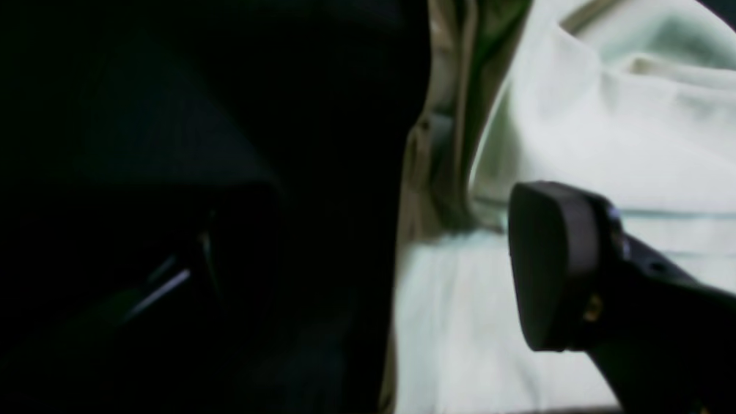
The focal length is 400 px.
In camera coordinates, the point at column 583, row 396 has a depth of 152 millimetres.
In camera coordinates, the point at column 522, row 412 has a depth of 145 millimetres.
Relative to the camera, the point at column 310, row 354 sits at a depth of 134 millimetres.
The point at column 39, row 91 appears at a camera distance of 119 millimetres.
